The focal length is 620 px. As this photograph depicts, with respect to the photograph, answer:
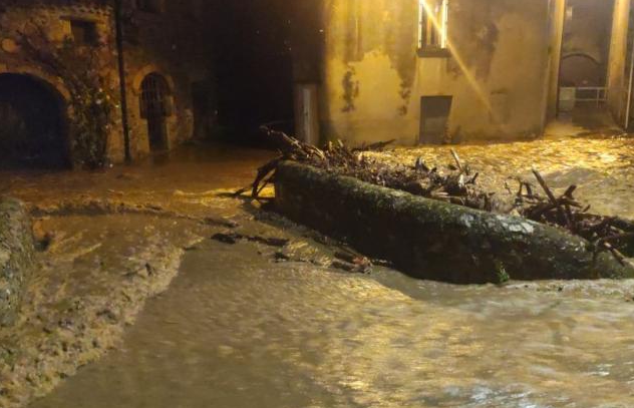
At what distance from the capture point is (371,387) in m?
4.02

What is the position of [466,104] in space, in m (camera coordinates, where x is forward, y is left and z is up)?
(15.79, -3.83, 2.54)

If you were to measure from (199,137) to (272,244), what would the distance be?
11.9 meters

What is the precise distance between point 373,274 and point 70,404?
363 centimetres

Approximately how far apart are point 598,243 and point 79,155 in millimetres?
12338

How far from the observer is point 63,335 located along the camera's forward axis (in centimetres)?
499

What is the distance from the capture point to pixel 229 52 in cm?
1976

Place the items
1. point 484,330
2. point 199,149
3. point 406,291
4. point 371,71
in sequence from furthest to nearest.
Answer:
1. point 199,149
2. point 371,71
3. point 406,291
4. point 484,330

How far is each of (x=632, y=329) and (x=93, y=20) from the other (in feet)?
45.2

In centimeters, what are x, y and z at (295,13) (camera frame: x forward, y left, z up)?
(1511, 52, 463)

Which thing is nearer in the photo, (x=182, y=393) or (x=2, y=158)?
(x=182, y=393)

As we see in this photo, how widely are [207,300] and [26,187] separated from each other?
309 inches

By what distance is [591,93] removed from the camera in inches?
870

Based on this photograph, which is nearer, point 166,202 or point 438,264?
point 438,264

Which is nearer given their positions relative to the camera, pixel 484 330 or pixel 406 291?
pixel 484 330

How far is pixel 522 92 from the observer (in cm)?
1598

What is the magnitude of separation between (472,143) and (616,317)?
11.2 metres

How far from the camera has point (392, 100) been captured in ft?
49.7

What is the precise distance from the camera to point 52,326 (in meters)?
5.21

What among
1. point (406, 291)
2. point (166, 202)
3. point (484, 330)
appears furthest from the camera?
point (166, 202)

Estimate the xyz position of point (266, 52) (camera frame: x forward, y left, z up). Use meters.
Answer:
(17.90, 1.46, 4.36)

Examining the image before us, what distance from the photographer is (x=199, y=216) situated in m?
9.65

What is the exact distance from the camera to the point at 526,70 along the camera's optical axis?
15.9 m
